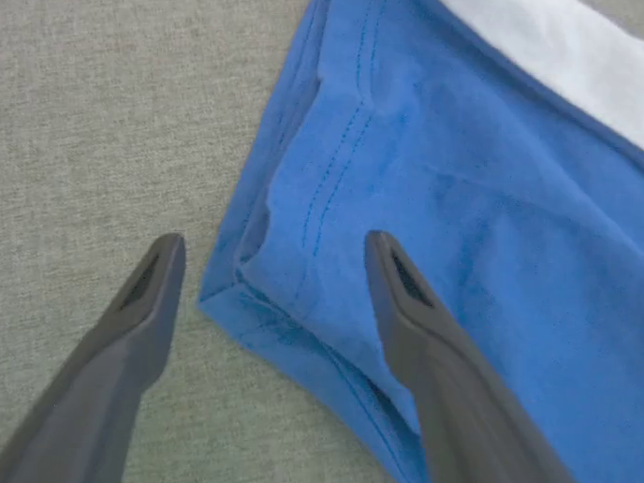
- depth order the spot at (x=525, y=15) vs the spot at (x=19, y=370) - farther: the spot at (x=525, y=15)
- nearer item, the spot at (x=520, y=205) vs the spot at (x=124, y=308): the spot at (x=124, y=308)
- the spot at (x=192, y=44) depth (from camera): 0.153 m
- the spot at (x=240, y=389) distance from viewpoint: 0.132 m
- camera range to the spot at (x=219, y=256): 0.136 m
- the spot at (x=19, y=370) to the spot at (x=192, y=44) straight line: 0.119 m
